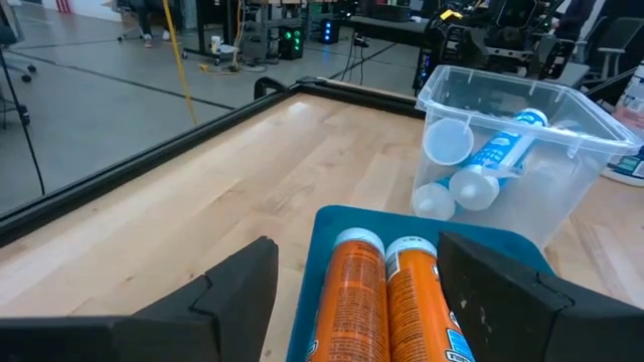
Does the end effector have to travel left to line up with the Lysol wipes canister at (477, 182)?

no

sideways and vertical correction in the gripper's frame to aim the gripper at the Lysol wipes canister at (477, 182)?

right: 0.142 metres and down: 0.054 metres

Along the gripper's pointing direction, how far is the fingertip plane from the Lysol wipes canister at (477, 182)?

about 0.211 metres

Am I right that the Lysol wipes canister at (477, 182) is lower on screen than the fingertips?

no

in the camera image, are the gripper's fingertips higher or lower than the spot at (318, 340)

higher

